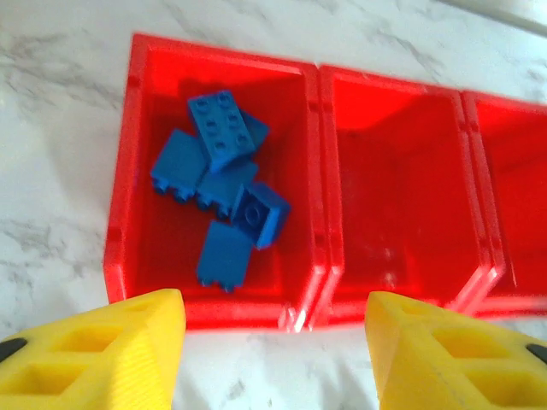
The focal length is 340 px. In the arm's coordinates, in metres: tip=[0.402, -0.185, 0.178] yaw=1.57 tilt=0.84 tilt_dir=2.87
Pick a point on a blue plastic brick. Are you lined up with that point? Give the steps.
Blue plastic brick: pixel (261, 211)
Spot straight below the gripper: (219, 302)
Offset right in the image ≈ 0.022 m
Offset up in the image ≈ 0.057 m
Image right, in the arm's axes = (cos(yaw), sin(yaw)) = (cos(1.57), sin(1.57)) = (0.001, 1.000)
Image up, in the arm's axes = (-sin(yaw), cos(yaw)) = (-1.000, 0.001)
Move = offset right × image right + offset up × image up = 0.022 × (0.001, 1.000) + 0.057 × (-1.000, 0.001) = (-0.057, 0.022) m
Target = tip + move = (0.402, -0.185) + (-0.057, 0.022) = (0.345, -0.163) m
Distance to move = √((-0.057)² + 0.022²) = 0.061 m
Lined up (within 0.02 m)? 0.061 ≥ 0.02, so no
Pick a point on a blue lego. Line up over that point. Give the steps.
Blue lego: pixel (179, 168)
Spot straight below the gripper: (219, 302)
Offset right in the image ≈ -0.032 m
Offset up in the image ≈ 0.088 m
Image right, in the arm's axes = (cos(yaw), sin(yaw)) = (cos(1.57), sin(1.57)) = (0.001, 1.000)
Image up, in the arm's axes = (-sin(yaw), cos(yaw)) = (-1.000, 0.001)
Move = offset right × image right + offset up × image up = -0.032 × (0.001, 1.000) + 0.088 × (-1.000, 0.001) = (-0.088, -0.032) m
Target = tip + move = (0.402, -0.185) + (-0.088, -0.032) = (0.314, -0.217) m
Distance to move = √((-0.088)² + (-0.032)²) = 0.094 m
Lined up before the move (within 0.02 m)? 0.094 ≥ 0.02, so no
